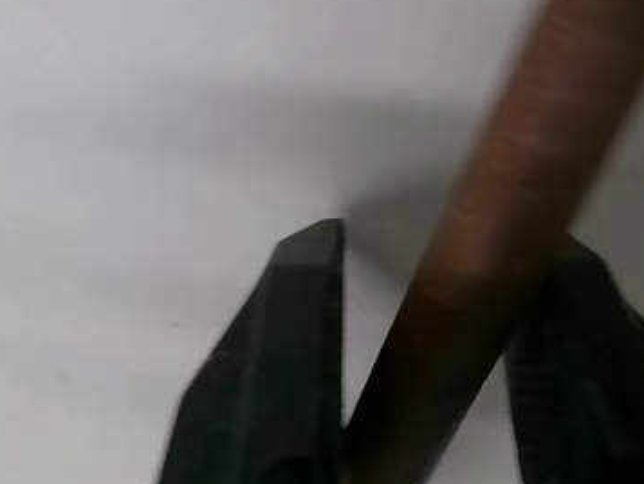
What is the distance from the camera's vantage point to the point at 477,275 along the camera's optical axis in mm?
75

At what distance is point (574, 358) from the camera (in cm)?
6.8

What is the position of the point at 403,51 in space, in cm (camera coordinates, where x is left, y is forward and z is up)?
(-1.1, 9.8, 2.7)

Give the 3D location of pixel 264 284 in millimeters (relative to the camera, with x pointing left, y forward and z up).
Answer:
(6, 75, -4)

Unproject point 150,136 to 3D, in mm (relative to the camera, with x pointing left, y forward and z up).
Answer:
(27, 112, 17)

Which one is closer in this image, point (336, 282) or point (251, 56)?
point (336, 282)

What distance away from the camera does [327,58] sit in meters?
0.10

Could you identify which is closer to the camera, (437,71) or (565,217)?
(565,217)

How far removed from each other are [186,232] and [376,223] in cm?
3.1

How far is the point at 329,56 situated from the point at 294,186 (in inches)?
0.84

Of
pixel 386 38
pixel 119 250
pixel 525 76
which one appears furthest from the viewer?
pixel 119 250

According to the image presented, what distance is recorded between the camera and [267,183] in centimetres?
11.1

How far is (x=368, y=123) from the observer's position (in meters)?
0.10

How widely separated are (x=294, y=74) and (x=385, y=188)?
0.072 feet

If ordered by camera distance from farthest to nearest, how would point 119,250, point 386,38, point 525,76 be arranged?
point 119,250 → point 386,38 → point 525,76

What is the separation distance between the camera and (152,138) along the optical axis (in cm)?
11.2

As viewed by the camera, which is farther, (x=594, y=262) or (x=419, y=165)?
(x=419, y=165)

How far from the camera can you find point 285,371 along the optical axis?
6.7 cm

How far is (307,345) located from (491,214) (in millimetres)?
23

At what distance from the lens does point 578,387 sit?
0.07 meters

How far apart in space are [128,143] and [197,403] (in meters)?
0.06

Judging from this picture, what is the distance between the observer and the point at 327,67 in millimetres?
102

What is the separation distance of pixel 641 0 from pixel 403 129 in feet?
0.15
